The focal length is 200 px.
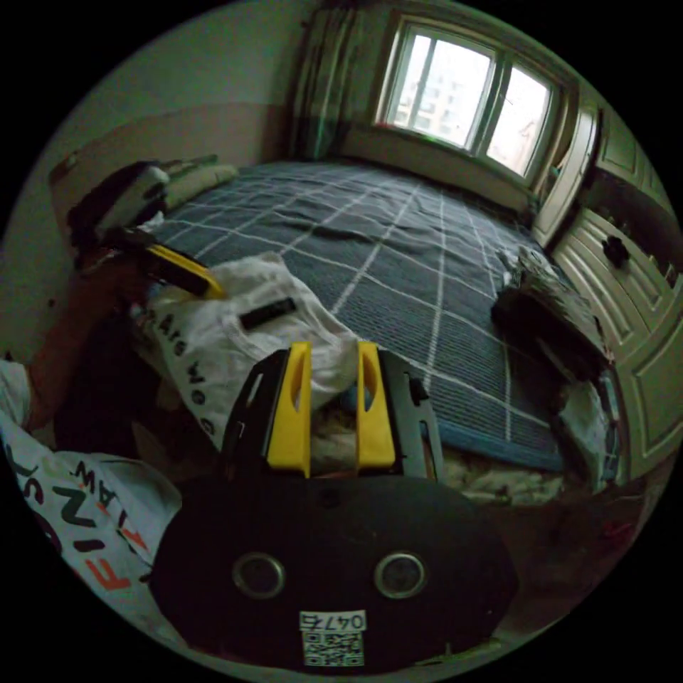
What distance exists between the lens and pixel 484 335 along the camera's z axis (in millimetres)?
444

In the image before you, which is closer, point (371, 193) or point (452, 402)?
point (452, 402)

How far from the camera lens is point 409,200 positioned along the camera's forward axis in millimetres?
958

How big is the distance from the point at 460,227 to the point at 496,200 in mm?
1308

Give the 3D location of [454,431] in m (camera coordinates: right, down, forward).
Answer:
(0.195, 0.147, 0.300)

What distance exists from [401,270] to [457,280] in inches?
7.75

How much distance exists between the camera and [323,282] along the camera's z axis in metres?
0.445

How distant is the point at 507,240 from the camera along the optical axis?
0.960 meters

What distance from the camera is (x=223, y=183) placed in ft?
2.788

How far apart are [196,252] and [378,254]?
53.6cm

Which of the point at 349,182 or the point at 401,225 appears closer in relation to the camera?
the point at 401,225

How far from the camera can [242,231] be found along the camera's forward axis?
527 millimetres

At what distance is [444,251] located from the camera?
2.135 feet

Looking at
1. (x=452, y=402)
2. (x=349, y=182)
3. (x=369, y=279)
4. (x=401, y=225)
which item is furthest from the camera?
(x=349, y=182)

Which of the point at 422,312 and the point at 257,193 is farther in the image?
the point at 257,193

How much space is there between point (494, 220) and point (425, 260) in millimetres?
1389

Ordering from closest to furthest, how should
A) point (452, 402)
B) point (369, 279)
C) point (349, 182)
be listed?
point (452, 402) < point (369, 279) < point (349, 182)

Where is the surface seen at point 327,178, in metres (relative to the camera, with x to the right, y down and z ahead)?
(-0.093, -1.038, 0.994)

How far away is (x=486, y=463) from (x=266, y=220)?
34.83 inches

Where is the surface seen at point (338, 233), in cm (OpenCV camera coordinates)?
(-1.3, -35.9, 58.0)

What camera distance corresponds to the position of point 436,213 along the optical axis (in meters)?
0.925

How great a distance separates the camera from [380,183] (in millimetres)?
1100

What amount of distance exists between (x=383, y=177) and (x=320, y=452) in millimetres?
1793
